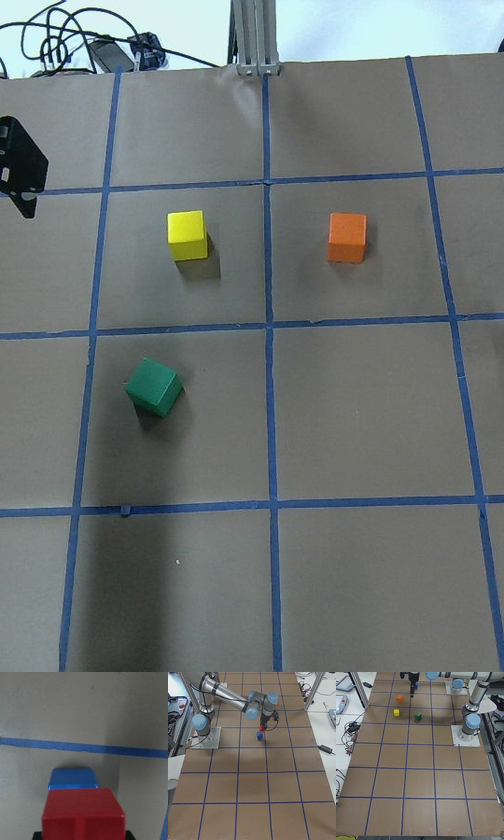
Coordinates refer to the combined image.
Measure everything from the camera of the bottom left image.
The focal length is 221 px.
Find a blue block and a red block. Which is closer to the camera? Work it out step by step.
Blue block: at (73, 779), depth: about 22.6 cm
Red block: at (83, 829), depth: about 13.1 cm
Compare the depths: 13.1 < 22.6
Closer to the camera: red block
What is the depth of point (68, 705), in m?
0.238
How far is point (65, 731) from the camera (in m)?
0.247
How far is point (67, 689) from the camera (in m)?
0.234
